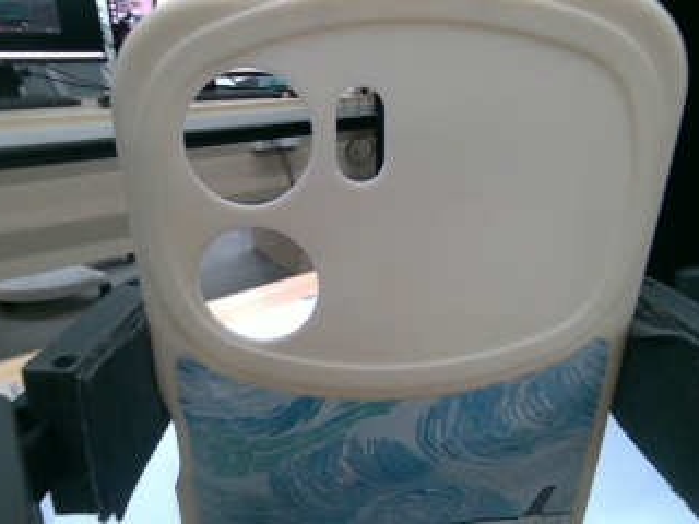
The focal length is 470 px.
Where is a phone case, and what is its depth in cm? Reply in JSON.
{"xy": [440, 219], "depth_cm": 6.4}
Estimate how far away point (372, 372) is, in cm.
7.1
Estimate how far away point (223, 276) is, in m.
2.13
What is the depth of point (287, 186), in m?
1.72
